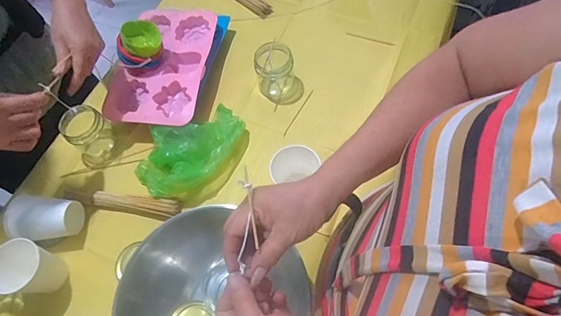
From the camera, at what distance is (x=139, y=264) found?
0.516m

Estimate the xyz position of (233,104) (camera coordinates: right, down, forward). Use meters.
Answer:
(-0.085, -0.098, 0.673)

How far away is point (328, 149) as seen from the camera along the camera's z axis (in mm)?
640

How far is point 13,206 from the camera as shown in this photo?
1.872 ft

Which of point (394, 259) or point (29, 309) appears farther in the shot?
point (29, 309)

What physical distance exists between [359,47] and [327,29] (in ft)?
0.247

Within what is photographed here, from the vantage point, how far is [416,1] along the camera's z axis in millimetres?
751

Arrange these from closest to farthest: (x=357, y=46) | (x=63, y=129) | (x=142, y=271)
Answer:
(x=142, y=271), (x=63, y=129), (x=357, y=46)

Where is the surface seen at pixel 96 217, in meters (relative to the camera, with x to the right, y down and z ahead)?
(-0.307, 0.099, 0.610)

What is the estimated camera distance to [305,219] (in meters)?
0.338

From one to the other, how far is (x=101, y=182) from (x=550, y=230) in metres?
0.636

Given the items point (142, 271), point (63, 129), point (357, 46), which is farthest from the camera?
point (357, 46)

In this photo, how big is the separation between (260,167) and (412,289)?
0.449 m

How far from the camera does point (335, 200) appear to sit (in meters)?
0.349

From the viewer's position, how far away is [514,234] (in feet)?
0.627

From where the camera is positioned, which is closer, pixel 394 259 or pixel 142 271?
pixel 394 259

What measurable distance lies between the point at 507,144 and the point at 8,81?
2.310 ft

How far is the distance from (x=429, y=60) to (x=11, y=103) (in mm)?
498

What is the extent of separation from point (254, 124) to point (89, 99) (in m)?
0.338

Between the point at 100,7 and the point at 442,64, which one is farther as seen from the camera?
the point at 100,7

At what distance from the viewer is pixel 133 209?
59.7 cm

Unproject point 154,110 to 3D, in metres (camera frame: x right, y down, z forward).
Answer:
(-0.219, -0.082, 0.636)

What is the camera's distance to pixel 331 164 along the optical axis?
1.169 ft
